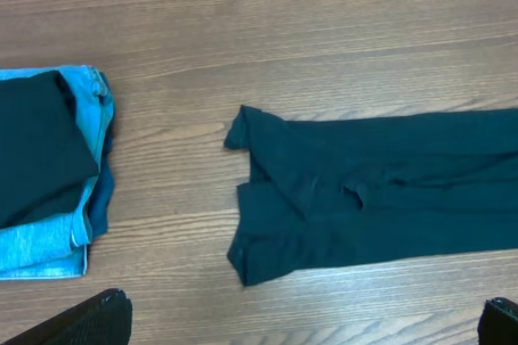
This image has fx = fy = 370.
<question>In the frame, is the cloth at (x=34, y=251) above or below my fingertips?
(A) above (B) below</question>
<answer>A</answer>
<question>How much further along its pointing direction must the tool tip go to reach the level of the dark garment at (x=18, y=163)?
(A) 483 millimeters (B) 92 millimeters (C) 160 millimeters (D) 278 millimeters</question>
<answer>D</answer>
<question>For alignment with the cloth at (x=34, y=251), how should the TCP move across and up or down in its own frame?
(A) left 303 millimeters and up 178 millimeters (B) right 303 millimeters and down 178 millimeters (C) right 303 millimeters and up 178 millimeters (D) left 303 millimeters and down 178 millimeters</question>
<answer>D</answer>
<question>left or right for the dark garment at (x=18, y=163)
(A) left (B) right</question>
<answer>A</answer>
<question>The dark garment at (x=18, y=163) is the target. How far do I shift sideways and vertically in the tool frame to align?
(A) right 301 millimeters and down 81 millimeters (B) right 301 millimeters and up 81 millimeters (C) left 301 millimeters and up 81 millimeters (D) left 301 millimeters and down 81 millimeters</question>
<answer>D</answer>
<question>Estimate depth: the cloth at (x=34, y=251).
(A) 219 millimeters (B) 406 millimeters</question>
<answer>B</answer>
